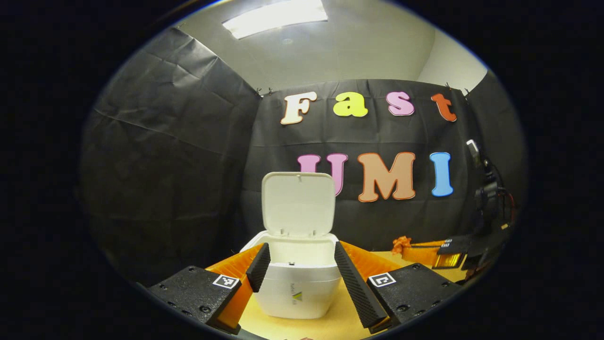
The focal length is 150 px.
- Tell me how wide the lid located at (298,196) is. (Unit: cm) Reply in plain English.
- I'd estimate 19.8 centimetres.
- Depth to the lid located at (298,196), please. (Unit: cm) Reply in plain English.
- 39.0 centimetres from the camera.
